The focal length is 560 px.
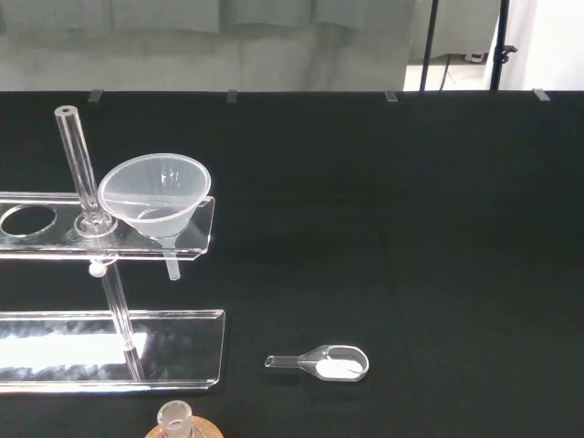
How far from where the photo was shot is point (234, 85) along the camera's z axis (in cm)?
135.1

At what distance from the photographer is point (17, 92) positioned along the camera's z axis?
1032mm

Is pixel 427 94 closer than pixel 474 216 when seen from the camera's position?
No

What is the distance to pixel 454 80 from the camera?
2.449 metres

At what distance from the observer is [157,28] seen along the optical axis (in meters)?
1.270

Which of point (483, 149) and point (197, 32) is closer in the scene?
point (483, 149)

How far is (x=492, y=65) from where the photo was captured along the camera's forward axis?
50.09 inches

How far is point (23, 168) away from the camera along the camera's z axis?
2.783 ft

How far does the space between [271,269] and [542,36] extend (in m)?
0.968

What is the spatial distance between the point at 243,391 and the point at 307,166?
0.404 metres

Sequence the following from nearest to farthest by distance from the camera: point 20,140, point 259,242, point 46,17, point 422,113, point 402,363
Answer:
point 402,363 < point 259,242 < point 20,140 < point 422,113 < point 46,17

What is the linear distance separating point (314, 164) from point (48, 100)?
0.505 metres

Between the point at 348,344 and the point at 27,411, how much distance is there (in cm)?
32.6

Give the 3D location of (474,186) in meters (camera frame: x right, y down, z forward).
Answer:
(0.268, -0.050, 0.833)

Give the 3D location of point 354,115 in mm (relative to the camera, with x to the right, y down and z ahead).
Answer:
(106, -186, 990)

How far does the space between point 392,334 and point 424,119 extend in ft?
1.606

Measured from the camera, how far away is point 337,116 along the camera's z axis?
0.986 m

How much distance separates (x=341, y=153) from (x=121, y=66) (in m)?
0.690

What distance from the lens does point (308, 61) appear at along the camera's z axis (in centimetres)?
133.7

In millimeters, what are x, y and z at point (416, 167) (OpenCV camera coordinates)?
(190, -82, 870)

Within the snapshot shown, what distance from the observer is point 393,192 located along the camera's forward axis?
81.8 centimetres

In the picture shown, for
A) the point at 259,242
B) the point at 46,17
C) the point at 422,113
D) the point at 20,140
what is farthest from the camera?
the point at 46,17

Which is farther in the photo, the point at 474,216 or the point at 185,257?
the point at 474,216
